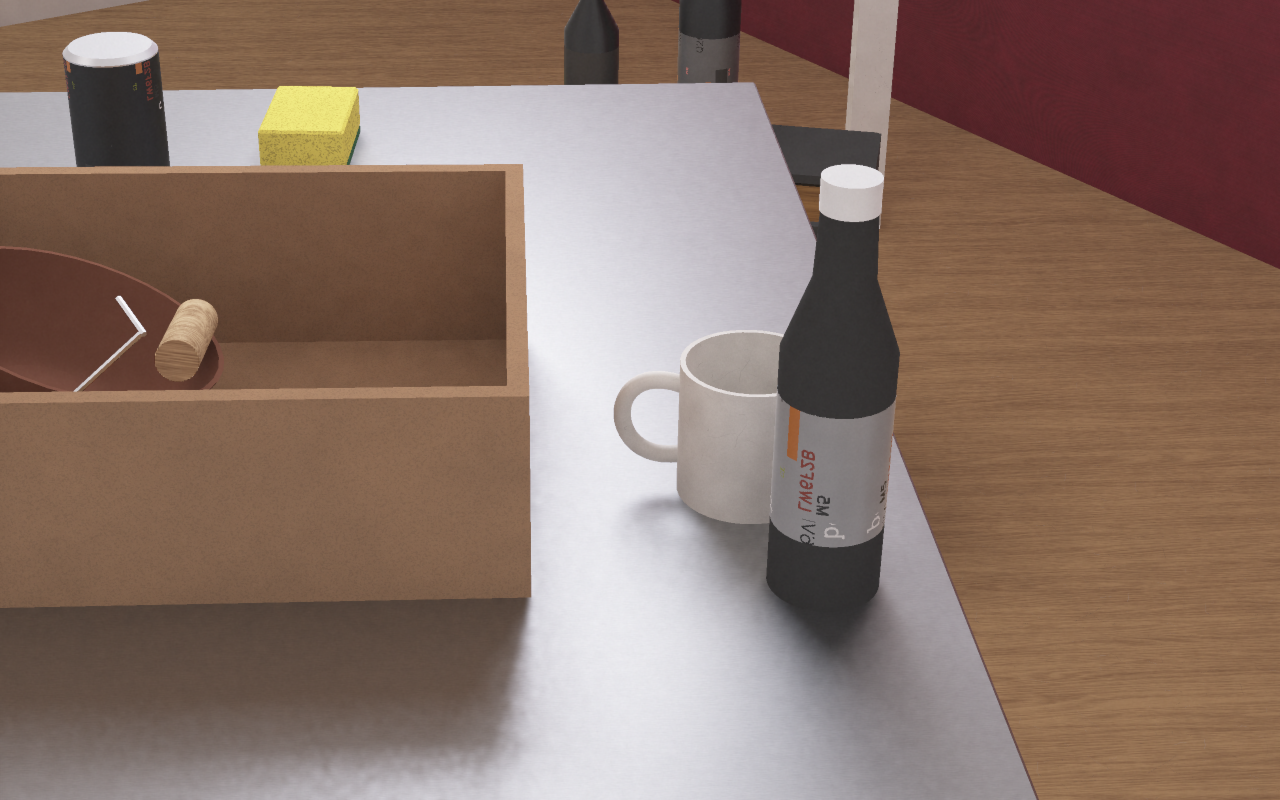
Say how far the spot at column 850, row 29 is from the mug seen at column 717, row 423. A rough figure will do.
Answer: 3.5m
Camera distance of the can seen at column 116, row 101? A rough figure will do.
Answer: 1.4m
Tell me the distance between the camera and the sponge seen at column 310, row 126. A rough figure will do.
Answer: 1.5m
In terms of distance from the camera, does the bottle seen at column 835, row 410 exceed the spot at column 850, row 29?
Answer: no
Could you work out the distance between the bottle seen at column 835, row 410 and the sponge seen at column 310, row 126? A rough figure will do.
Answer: 0.7m
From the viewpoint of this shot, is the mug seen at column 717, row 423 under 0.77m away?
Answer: no
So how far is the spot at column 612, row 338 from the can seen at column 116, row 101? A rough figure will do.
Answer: 0.4m
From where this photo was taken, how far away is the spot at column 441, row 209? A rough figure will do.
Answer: 1.3m
